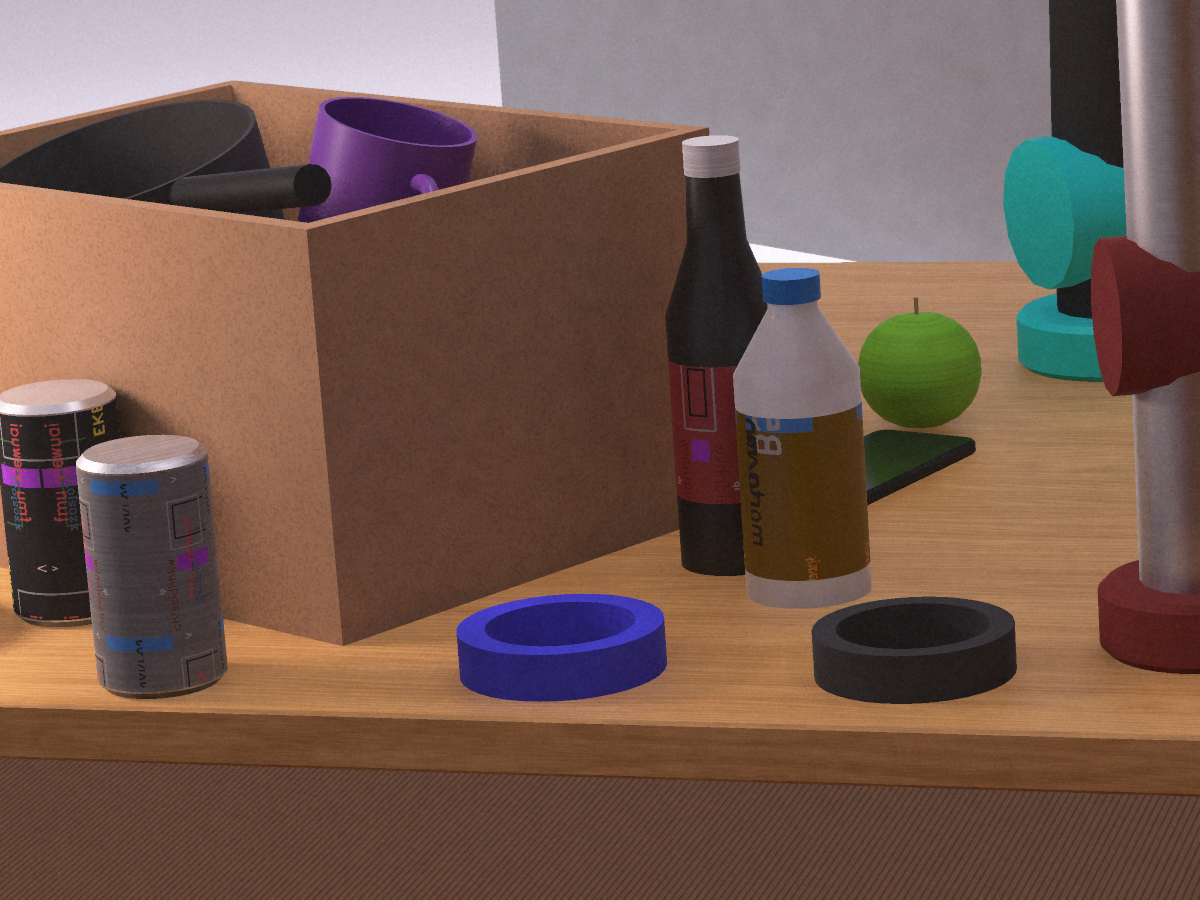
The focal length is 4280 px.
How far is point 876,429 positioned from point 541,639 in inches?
17.90

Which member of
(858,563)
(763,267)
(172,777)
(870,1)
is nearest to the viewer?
(858,563)

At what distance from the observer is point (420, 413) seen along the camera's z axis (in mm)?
2235

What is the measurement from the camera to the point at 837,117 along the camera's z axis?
7327 millimetres

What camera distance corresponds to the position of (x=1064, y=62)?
263.7 centimetres

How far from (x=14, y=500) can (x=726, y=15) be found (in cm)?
531.0

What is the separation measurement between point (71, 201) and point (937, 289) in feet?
2.73

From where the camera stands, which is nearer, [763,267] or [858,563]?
[858,563]

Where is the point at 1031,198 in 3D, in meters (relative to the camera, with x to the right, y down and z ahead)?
(0.269, -0.157, 2.672)

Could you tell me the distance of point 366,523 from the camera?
221.7 centimetres

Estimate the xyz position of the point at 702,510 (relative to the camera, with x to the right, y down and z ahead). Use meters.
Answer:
(0.055, 0.032, 2.289)

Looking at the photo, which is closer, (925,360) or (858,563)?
(858,563)

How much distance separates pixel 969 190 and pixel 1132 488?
186.32 inches

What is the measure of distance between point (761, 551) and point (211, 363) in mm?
303

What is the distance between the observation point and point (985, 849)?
176.06 inches

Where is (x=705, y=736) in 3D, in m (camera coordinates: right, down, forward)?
(0.051, 0.137, 2.052)

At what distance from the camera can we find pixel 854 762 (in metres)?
2.03

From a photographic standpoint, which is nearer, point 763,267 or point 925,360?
point 925,360

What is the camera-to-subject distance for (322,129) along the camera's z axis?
2.37 metres

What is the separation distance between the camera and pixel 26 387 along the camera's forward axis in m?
2.30

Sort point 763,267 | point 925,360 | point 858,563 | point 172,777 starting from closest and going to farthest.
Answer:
point 858,563 → point 925,360 → point 763,267 → point 172,777

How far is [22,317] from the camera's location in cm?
234.5

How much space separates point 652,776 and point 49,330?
47.4cm
